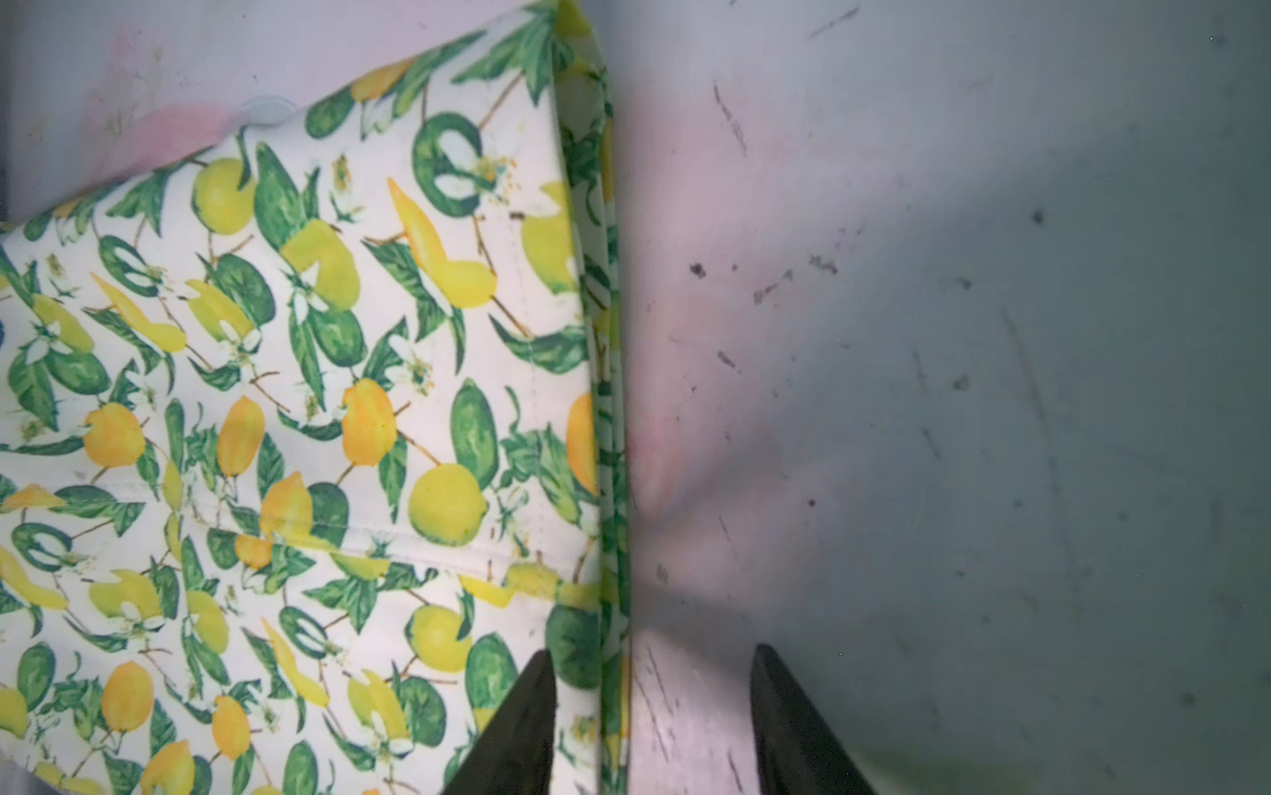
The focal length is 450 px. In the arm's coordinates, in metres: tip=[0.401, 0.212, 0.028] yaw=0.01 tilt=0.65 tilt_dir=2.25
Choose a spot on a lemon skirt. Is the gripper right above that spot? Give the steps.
Lemon skirt: at (315, 465)
Spot straight below the gripper: (663, 640)
Error right in the picture: about -0.108 m
Error up in the picture: about 0.037 m
Picture right, in the arm's axes = (cos(yaw), sin(yaw)) = (cos(0.01), sin(0.01)) = (1.000, 0.010)
Picture up, in the arm's axes = (-sin(yaw), cos(yaw)) = (-0.010, 1.000)
Move = error right * picture right + error up * picture up = -0.108 * (1.000, 0.010) + 0.037 * (-0.010, 1.000) = (-0.108, 0.036) m
New position = tip + move = (0.401, 0.212) + (-0.108, 0.036) = (0.293, 0.248) m
Distance to move = sqrt((-0.108)^2 + 0.036^2) = 0.114 m
Lined up (within 0.02 m)? 0.114 >= 0.02, so no
